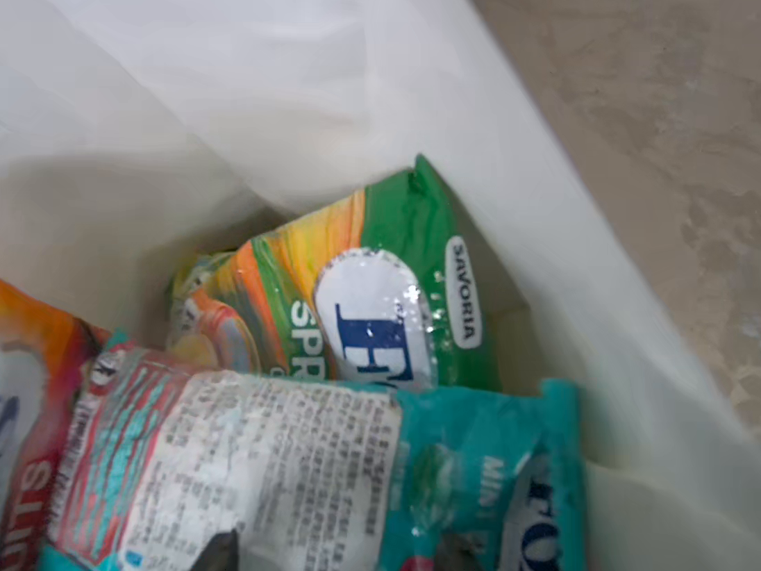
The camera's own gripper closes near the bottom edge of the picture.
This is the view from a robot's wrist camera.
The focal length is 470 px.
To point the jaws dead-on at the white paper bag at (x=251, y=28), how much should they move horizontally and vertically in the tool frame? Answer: left: 19 mm, then up: 92 mm
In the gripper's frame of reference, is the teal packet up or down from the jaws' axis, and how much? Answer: up: 13 mm
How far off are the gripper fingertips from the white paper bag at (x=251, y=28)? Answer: 109 mm
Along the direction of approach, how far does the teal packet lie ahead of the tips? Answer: 11 mm
